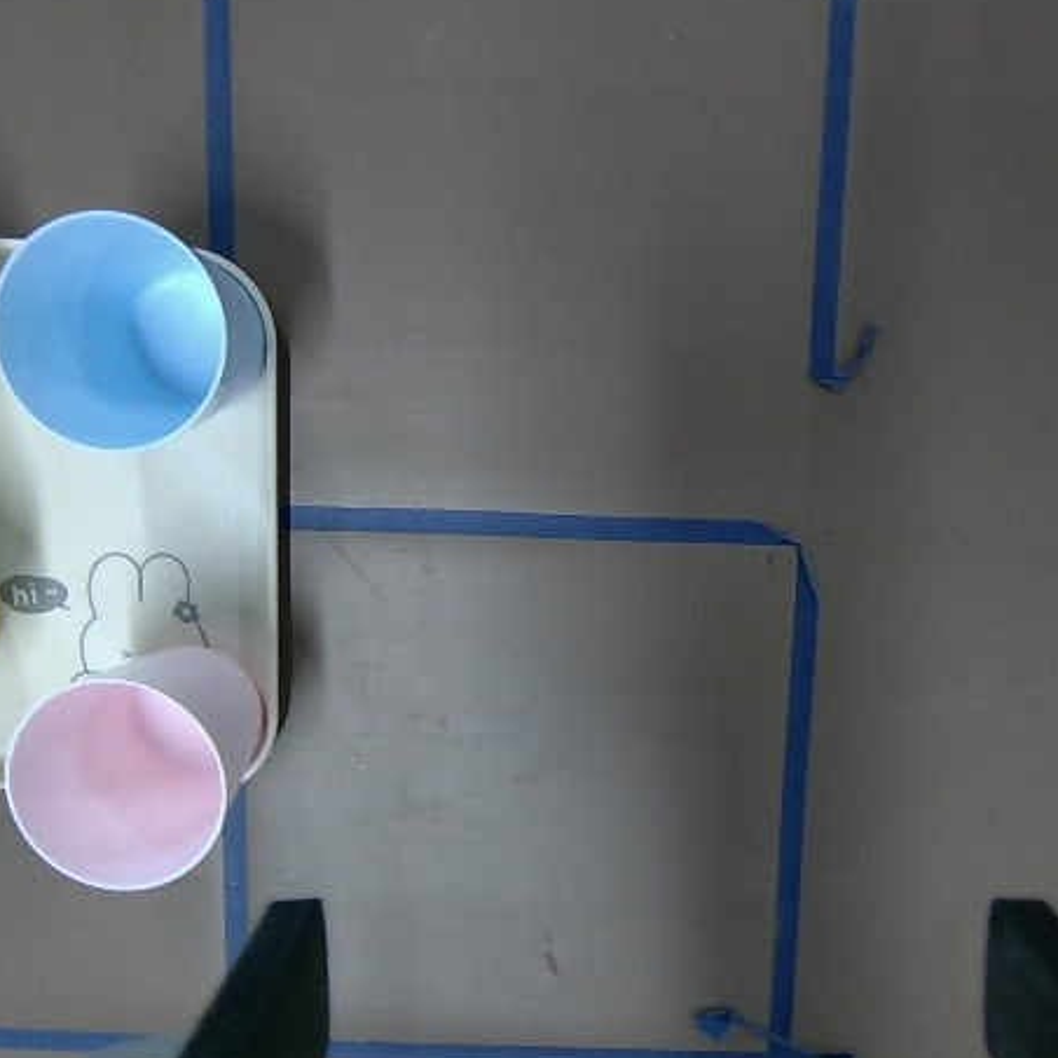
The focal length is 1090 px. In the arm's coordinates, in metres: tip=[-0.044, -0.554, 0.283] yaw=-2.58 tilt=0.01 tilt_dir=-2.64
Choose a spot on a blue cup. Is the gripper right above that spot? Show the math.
Blue cup: at (125, 333)
Going straight down, the gripper lands at: (609, 589)
Error right in the picture ≈ -0.188 m
Error up in the picture ≈ 0.108 m
Picture right, in the arm's axes = (cos(yaw), sin(yaw)) = (cos(-2.58), sin(-2.58)) = (-0.846, -0.533)
Picture up, in the arm's axes = (-sin(yaw), cos(yaw)) = (0.533, -0.846)
Move = error right · picture right + error up · picture up = -0.188 · (-0.846, -0.533) + 0.108 · (0.533, -0.846) = (0.217, 0.009) m
Target = tip + move = (-0.044, -0.554) + (0.217, 0.009) = (0.173, -0.545) m
Length of the move = √(0.217² + 0.009²) = 0.217 m
Lined up (within 0.02 m)? 0.217 ≥ 0.02, so no
